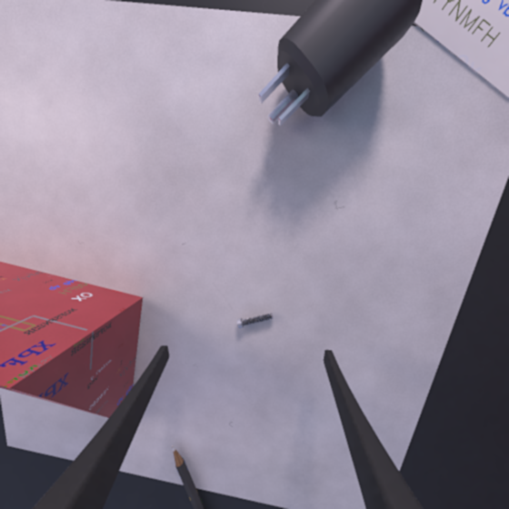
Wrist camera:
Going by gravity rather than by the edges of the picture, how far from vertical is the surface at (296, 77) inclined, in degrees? roughly 0 degrees
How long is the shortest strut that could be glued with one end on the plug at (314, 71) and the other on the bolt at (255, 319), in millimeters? roughly 101 mm
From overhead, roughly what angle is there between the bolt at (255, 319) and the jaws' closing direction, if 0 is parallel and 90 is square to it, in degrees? roughly 17 degrees
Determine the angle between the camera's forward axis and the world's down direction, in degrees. roughly 13 degrees
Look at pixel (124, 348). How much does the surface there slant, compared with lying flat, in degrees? roughly 90 degrees
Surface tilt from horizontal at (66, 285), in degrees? roughly 90 degrees
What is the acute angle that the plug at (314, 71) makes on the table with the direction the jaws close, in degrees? roughly 43 degrees
